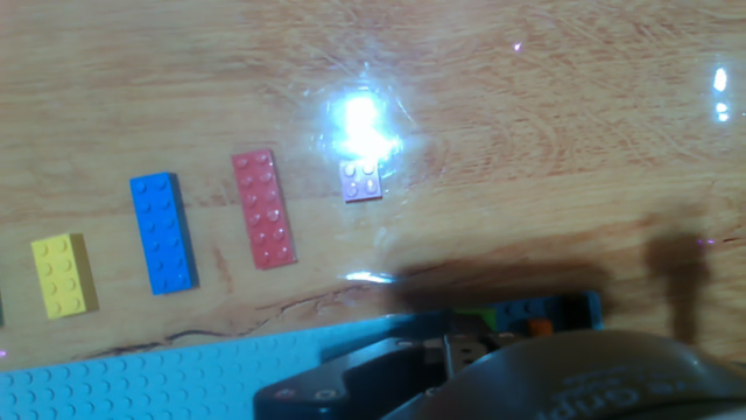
What gripper opening do I need for the small purple square at (358,170) in cm? Return JSON. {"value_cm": 1.5}
Does the blue brick at (156,194) fit in 4 cm of space side to side? Return JSON. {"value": true}
Next: overall length of the yellow brick at (61,256). Report lengths in cm. Return JSON. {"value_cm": 3.2}
Estimate the camera's range to the small purple square at (358,170). Report lengths in cm. Return JSON. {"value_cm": 22.1}
What's the span of the blue brick at (156,194) along its longest direction in cm? Return JSON. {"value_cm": 4.8}
